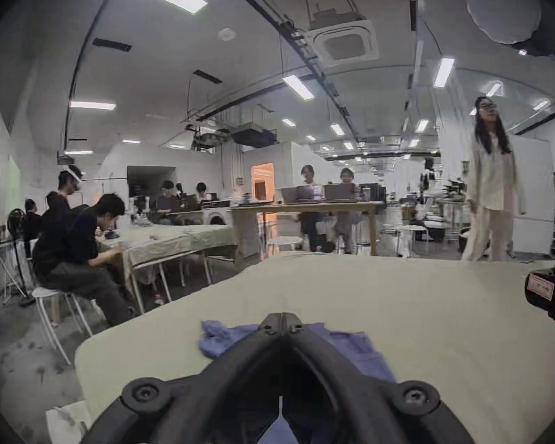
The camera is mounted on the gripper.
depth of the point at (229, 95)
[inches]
212.2
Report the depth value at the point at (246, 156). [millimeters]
7894
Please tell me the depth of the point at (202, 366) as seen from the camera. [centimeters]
31.0
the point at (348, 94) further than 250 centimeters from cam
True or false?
true
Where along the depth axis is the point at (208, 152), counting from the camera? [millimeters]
7323
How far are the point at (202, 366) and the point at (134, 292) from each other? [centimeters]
117.4
